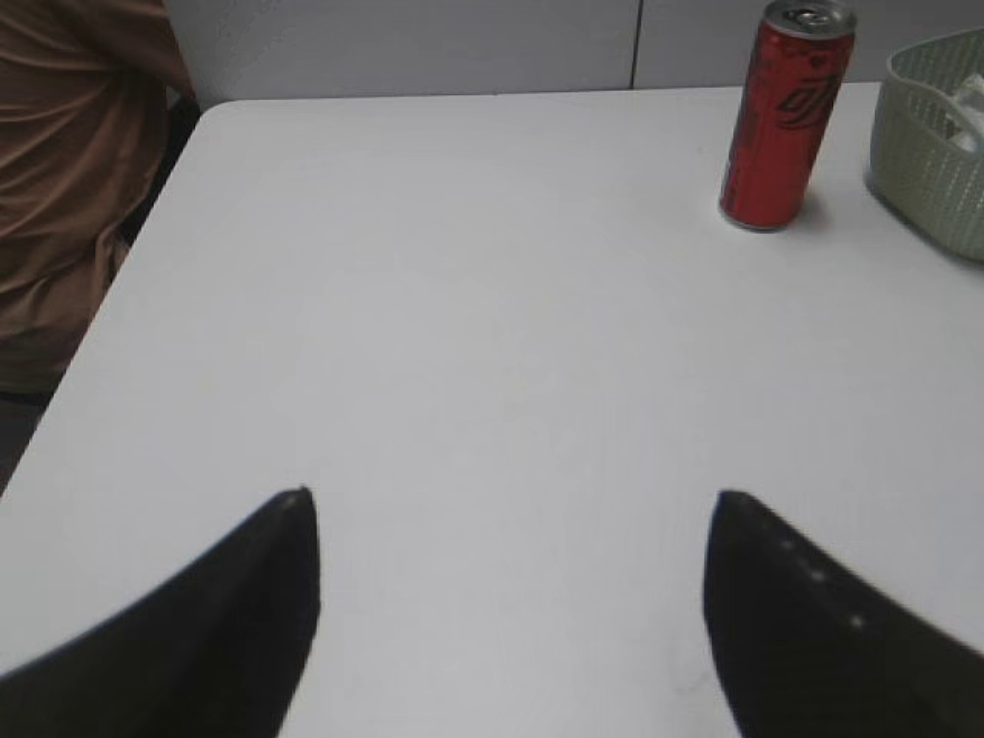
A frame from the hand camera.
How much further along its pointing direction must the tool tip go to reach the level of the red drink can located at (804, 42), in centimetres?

36.7 cm.

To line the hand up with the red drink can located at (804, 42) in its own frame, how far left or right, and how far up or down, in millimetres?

171 mm right and 83 mm up.

